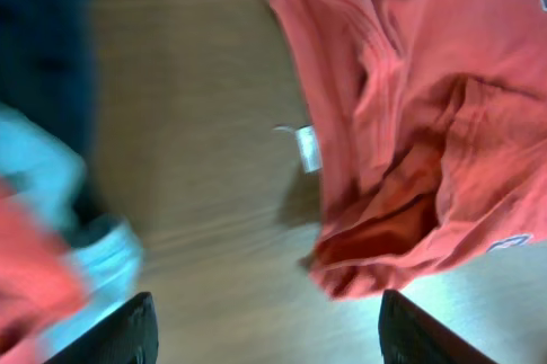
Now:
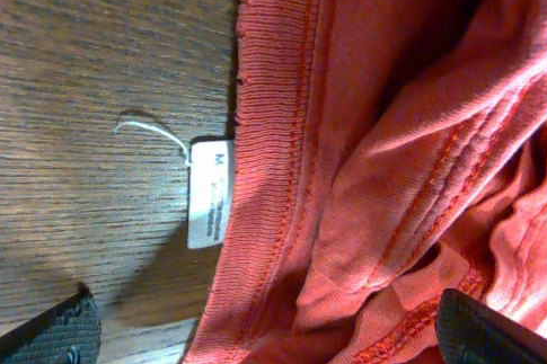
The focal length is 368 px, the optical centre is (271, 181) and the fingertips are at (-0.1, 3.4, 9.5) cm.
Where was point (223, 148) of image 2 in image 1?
[310, 128]
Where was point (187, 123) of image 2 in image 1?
[295, 123]
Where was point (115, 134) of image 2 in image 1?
[272, 133]
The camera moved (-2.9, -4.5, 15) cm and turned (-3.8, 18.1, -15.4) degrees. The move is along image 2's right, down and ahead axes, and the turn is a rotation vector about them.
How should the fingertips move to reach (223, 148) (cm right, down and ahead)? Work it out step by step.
Match in image 1: (310, 128)
Lens distortion: small
Without the rotation = (310, 128) rotated by (3.8, -18.1, 15.4) degrees = (210, 99)
Shift in y = 99 - 148 = -49 px
Pixels from centre = 99 - 181 = -82 px
Depth = (focal length * move down - pixels from centre * move ahead) / shift = (368 * (-4.5) - (-82) * 15) / (-49) = (-1656 - (-1230)) / (-49) = -426 / (-49) = 8.7 cm
Right of the camera = (x - centre x) * depth / focal length = (223 - 271) * 8.7 / 368 = -1.1 cm
Down from the camera = (y - centre y) * depth / focal length = (148 - 181) * 8.7 / 368 = -0.8 cm
From the fingertips = (right, down, depth) - fingertips = (-1.1, -0.8, 8.7) - (-0.1, 3.4, 9.5) = (-1.0, -4.2, -0.8) cm
Between the fingers? no
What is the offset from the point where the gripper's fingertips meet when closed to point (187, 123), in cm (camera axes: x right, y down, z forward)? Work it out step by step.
Match in image 1: (295, 123)
Lens distortion: small
Without the rotation = (295, 123) rotated by (3.8, -18.1, 15.4) degrees = (197, 89)
Shift in y = 89 - 123 = -34 px
Pixels from centre = 89 - 181 = -92 px
Depth = (focal length * move down - pixels from centre * move ahead) / shift = (368 * (-4.5) - (-92) * 15) / (-34) = (-1656 - (-1380)) / (-34) = -276 / (-34) = 8.1 cm
Right of the camera = (x - centre x) * depth / focal length = (187 - 271) * 8.1 / 368 = -1.8 cm
Down from the camera = (y - centre y) * depth / focal length = (123 - 181) * 8.1 / 368 = -1.3 cm
From the fingertips = (right, down, depth) - fingertips = (-1.8, -1.3, 8.1) - (-0.1, 3.4, 9.5) = (-1.7, -4.7, -1.4) cm
Between the fingers? no
